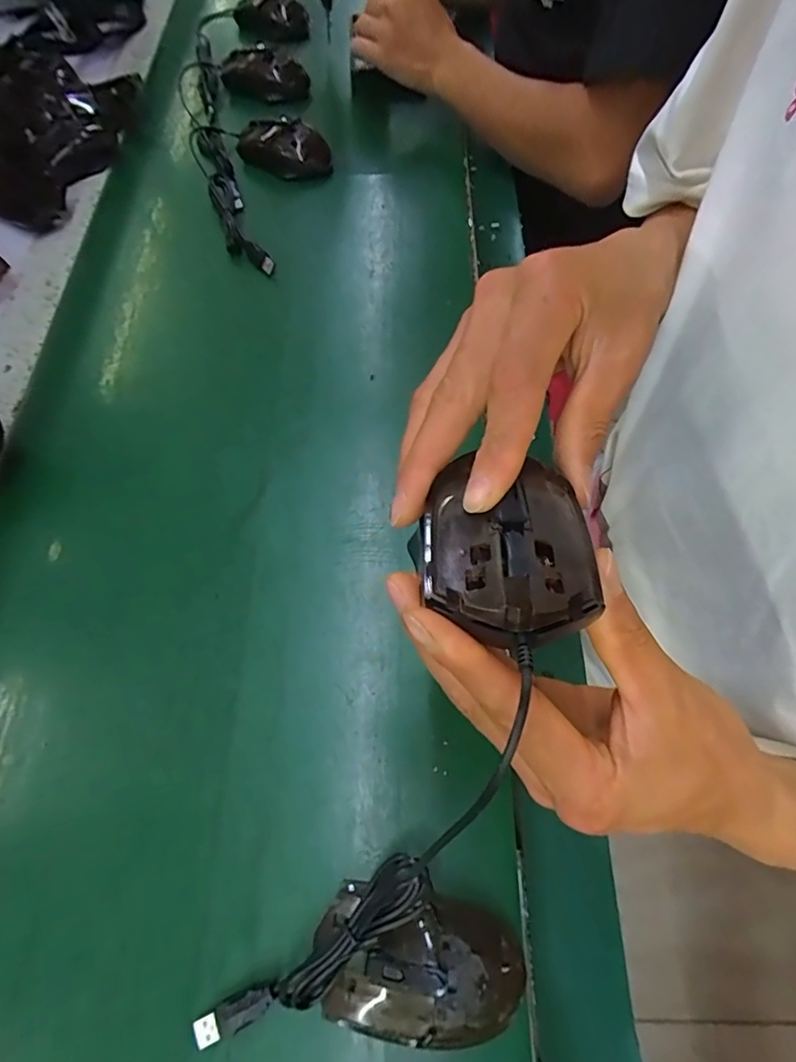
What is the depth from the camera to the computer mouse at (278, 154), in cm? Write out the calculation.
Opposite edges: (237, 152), (330, 148)
True size across the view ~ 10.2 cm
Apparent size = sqrt((330 - 237)**2 + (152 - 148)**2) = 93 px
Focal length ~ 510 px
Depth = focal length * true size / apparent size = 510 * 10.2 / 93 = 55.9 cm
